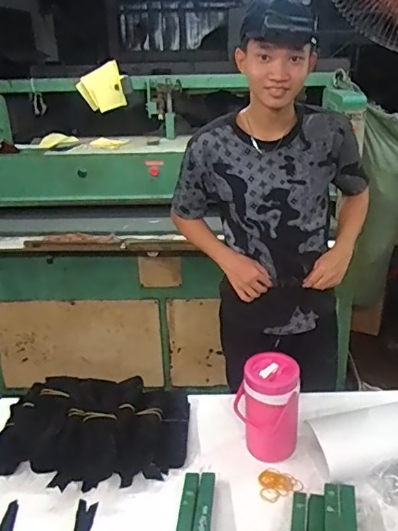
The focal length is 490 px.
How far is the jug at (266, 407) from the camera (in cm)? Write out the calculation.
Endpoints: (269, 352), (262, 462)
Physical size ≈ 28.5 cm
Size in pixels = √((269 − 262)² + (462 − 352)²) = 110 px
Depth = focal length × physical size / size in pixels = 490 × 28.5 / 110 = 127.0 cm
